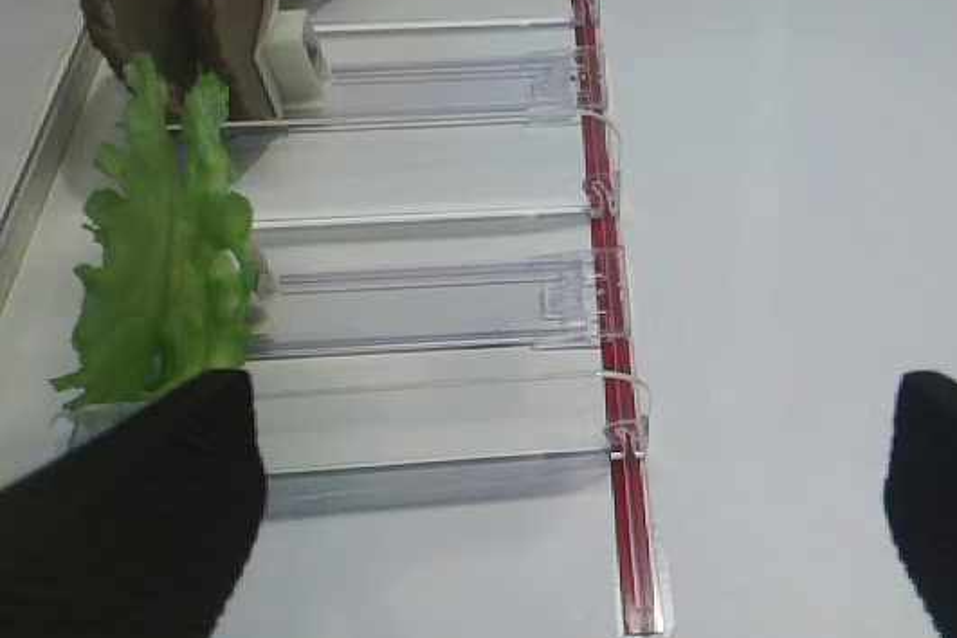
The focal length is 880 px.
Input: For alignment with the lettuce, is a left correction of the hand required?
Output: yep
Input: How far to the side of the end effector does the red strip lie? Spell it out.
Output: one centimetre to the right
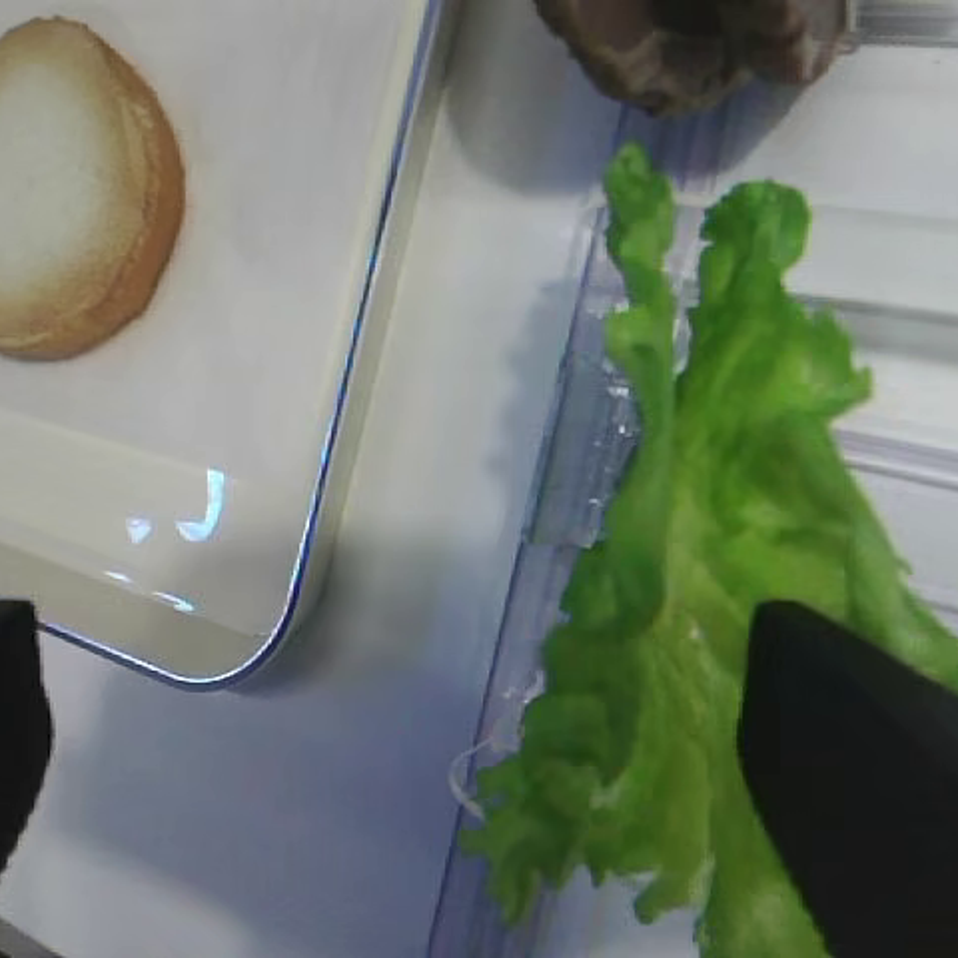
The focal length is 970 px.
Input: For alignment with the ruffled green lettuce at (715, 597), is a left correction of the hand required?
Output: nope
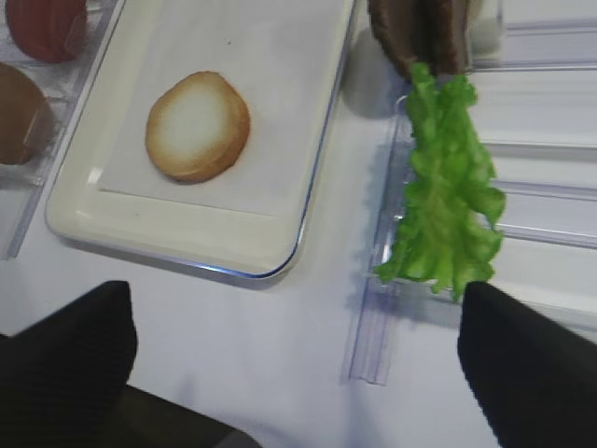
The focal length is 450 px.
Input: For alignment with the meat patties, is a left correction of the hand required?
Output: yep
